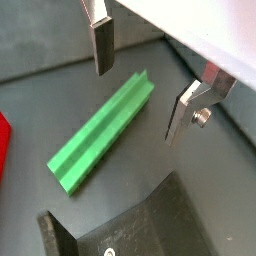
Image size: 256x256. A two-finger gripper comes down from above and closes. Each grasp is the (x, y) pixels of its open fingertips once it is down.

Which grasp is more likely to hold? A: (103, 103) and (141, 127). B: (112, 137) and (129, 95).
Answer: A

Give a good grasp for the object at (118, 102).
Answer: [[95, 101], [138, 148]]

